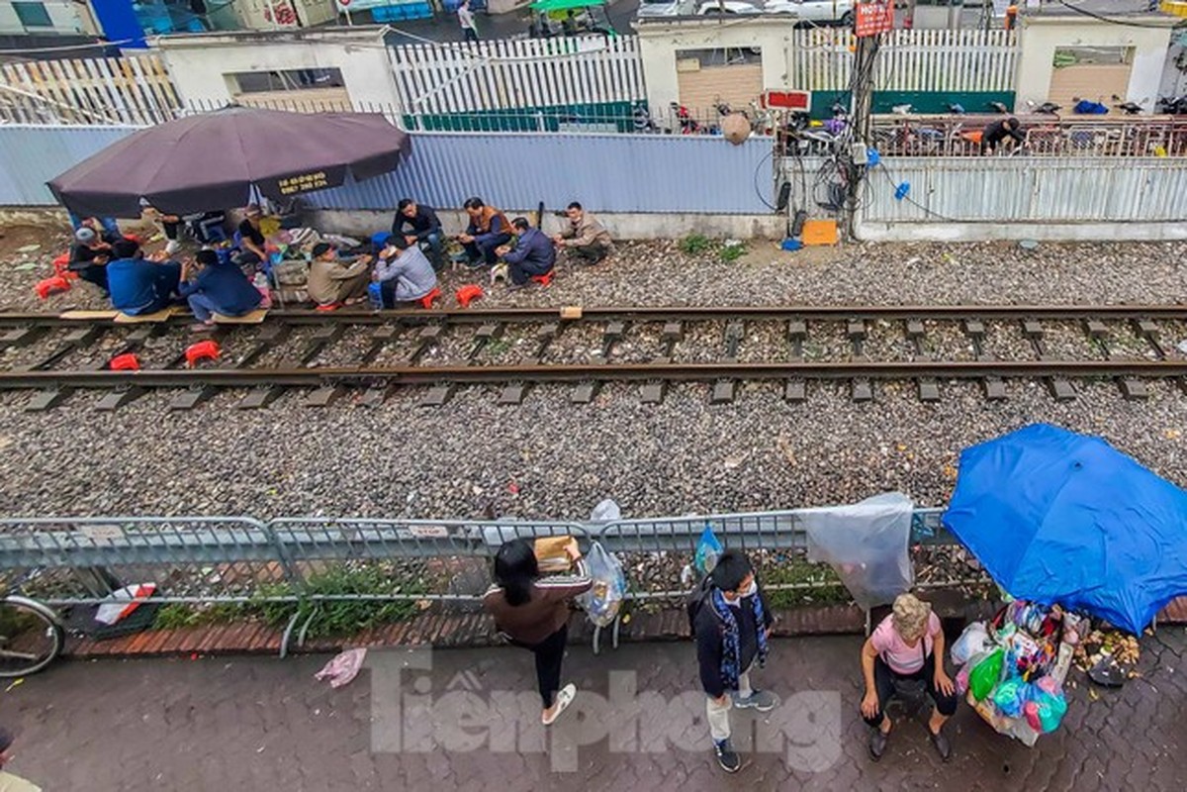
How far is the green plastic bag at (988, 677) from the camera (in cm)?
441.4
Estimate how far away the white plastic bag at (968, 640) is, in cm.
459.8
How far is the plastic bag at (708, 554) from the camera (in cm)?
486.3
